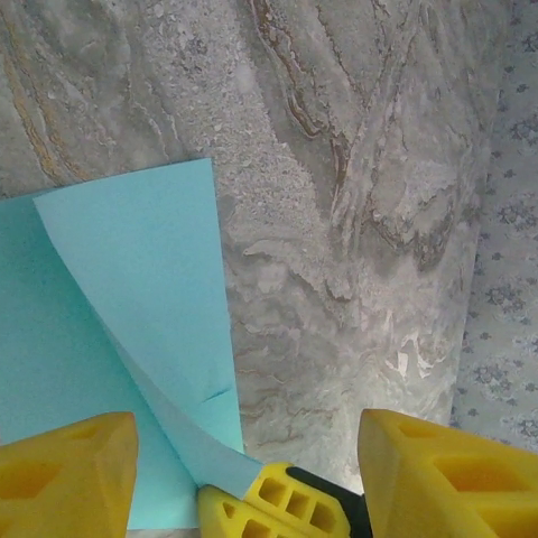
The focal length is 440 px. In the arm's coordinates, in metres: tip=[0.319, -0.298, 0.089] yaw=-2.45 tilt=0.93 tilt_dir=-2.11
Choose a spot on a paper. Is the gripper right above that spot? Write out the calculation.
Paper: at (111, 304)
Where the gripper would land: (64, 356)
Offset right in the image ≈ 0.018 m
Offset up in the image ≈ 0.014 m
Image right, in the arm's axes = (cos(yaw), sin(yaw)) = (cos(-2.45), sin(-2.45)) = (-0.770, -0.638)
Image up, in the arm's axes = (-sin(yaw), cos(yaw)) = (0.638, -0.770)
Move = offset right × image right + offset up × image up = 0.018 × (-0.770, -0.638) + 0.014 × (0.638, -0.770) = (-0.005, -0.022) m
Target = tip + move = (0.319, -0.298) + (-0.005, -0.022) = (0.314, -0.320) m
Distance to move = √((-0.005)² + (-0.022)²) = 0.023 m
Lined up (within 0.02 m)? 0.023 ≥ 0.02, so no
